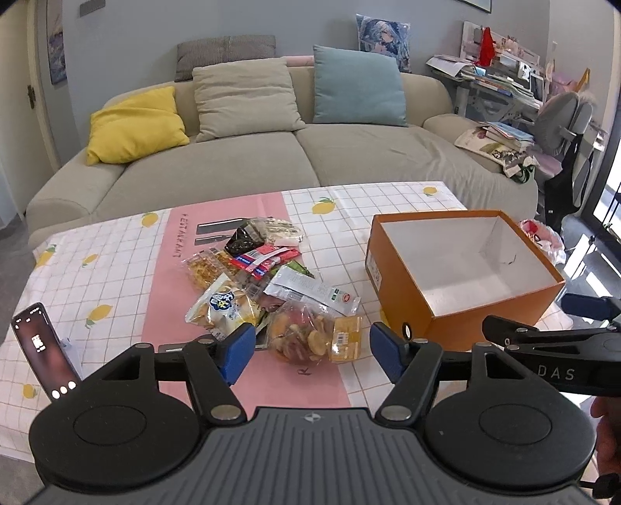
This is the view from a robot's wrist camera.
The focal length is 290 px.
how far away is the surface at column 504, row 262 from the camera in this shot
Use inches.
roughly 19.1 in
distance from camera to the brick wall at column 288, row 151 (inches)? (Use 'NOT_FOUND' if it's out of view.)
NOT_FOUND
Where in the image do you see a beige sofa, and how far from the camera (in inches)? (Use 'NOT_FOUND' if it's out of view.)
column 271, row 155, 34.7 in
